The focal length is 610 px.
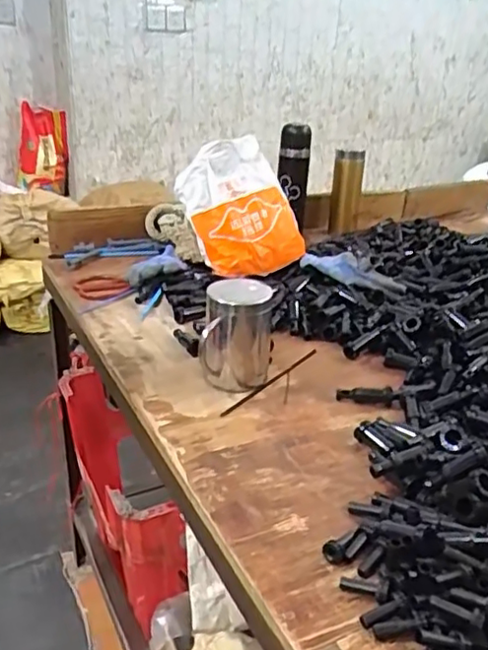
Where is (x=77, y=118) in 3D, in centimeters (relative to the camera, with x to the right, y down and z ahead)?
(-64.5, -79.9, 238.1)

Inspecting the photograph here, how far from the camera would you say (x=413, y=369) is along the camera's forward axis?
0.783 meters

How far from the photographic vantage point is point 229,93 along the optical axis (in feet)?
9.138

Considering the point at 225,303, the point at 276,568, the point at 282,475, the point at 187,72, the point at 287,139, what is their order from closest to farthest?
the point at 276,568
the point at 282,475
the point at 225,303
the point at 287,139
the point at 187,72

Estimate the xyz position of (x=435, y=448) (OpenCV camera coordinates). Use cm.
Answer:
(18.3, 11.8, 58.8)

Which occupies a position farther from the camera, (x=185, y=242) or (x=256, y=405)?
(x=185, y=242)

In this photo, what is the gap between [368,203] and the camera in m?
1.420

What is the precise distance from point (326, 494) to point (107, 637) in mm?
877

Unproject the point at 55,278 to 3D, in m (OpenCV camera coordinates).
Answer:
(-0.316, -0.078, 1.027)

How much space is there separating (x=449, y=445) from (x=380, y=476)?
0.073 metres

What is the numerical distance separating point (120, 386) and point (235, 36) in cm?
230.2

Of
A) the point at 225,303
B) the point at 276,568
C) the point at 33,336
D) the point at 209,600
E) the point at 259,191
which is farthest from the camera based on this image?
the point at 33,336

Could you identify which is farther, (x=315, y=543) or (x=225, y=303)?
(x=225, y=303)

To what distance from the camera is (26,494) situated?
1.571 metres

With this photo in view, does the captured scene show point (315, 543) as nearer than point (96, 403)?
Yes

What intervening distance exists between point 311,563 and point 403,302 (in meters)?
0.548

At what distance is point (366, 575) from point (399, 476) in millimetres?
118

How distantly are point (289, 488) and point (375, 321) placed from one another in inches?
14.38

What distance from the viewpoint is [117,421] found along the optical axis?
4.278ft

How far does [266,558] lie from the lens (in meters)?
0.510

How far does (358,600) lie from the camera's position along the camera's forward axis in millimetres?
472

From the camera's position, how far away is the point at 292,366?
80.9 centimetres

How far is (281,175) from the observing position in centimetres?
123.0
